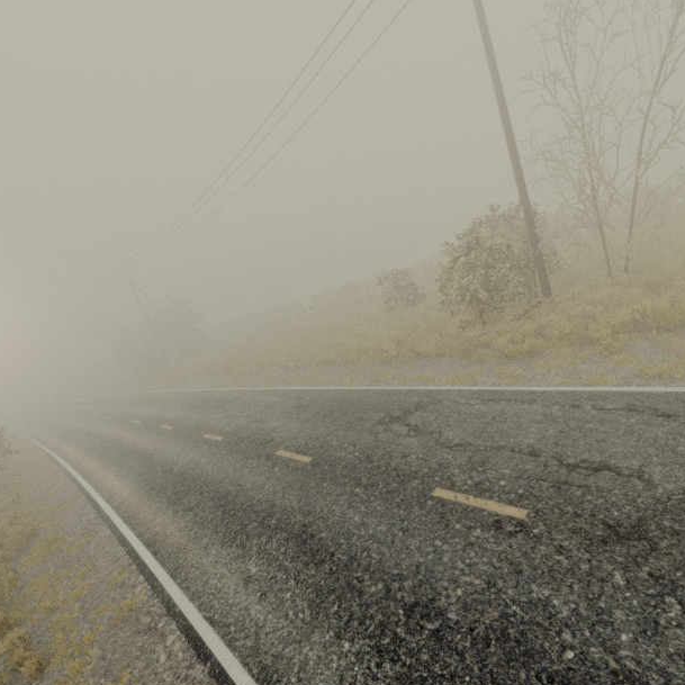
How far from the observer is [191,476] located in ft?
34.7

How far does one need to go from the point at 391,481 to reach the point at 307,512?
5.78 feet

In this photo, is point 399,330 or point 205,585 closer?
point 205,585

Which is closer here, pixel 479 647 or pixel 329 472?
pixel 479 647

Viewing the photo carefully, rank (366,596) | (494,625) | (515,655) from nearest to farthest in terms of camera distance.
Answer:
(515,655), (494,625), (366,596)

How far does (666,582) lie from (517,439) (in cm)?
298

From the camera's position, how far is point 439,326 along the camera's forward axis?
49.5 ft

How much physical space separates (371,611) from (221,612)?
104 inches

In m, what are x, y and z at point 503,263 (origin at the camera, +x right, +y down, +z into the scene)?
(5.34, -2.60, 12.14)

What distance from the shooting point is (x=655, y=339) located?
836cm

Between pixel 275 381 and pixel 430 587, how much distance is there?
536 inches

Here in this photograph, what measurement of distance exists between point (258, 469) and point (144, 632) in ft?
12.7

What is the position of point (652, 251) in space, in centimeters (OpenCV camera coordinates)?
(1103, -322, 1308)

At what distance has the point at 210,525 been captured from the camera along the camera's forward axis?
7.88 meters

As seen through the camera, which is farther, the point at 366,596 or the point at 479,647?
the point at 366,596

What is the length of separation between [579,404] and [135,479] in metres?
13.3

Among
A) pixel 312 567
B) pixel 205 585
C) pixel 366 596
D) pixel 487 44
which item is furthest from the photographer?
pixel 487 44

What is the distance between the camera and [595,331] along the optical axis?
928cm

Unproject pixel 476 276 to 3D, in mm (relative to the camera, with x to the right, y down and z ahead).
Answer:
(4460, -2201, 12167)

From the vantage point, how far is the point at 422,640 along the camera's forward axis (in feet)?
13.5

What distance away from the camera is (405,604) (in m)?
4.56
